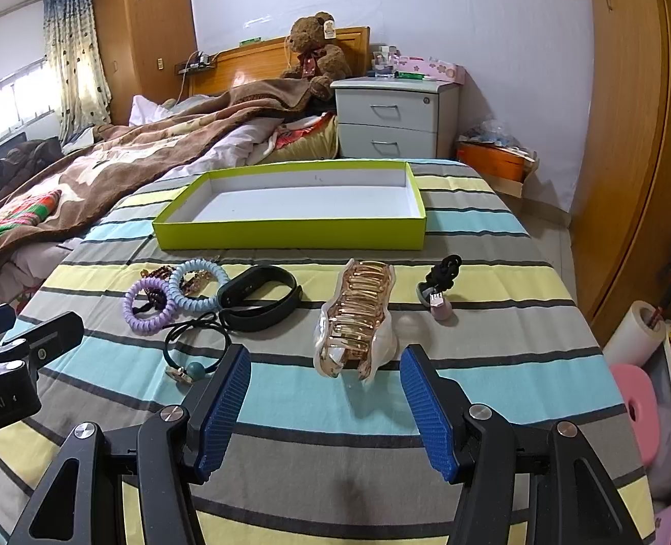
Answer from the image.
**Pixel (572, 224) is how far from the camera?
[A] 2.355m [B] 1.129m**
[B] 1.129m

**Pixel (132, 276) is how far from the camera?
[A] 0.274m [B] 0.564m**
[A] 0.274m

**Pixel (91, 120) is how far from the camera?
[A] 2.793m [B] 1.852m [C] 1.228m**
[B] 1.852m

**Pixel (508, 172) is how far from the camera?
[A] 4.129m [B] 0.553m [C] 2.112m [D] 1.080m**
[D] 1.080m

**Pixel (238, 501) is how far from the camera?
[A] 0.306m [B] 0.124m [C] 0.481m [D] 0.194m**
[B] 0.124m

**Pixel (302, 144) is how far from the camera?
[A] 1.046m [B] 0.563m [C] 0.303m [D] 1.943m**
[A] 1.046m

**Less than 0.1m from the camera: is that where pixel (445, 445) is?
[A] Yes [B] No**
[A] Yes

